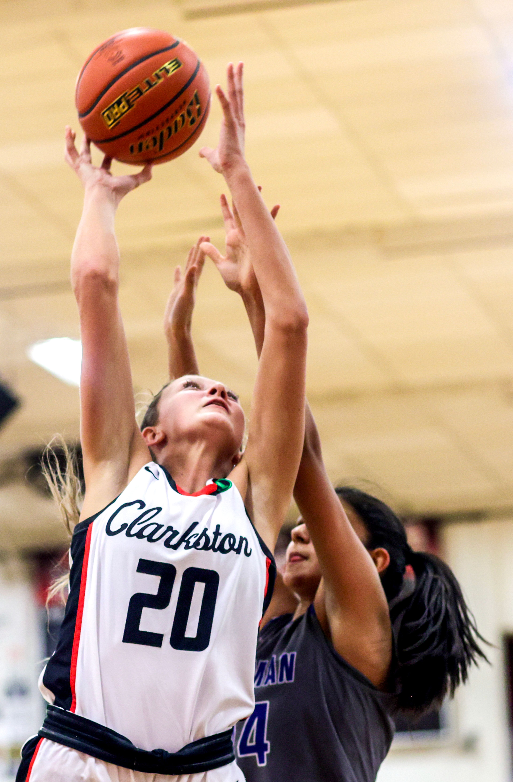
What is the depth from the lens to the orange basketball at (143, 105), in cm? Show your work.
Opposite edges: (143, 28), (143, 164)
Physical size across the view ≈ 30.3 cm
Size in the image = 164 − 28 = 136 px
Focal length ≈ 2120 px
Depth = focal length × physical size / size in the image = 2120 × 30.3 / 136 = 472.3 cm
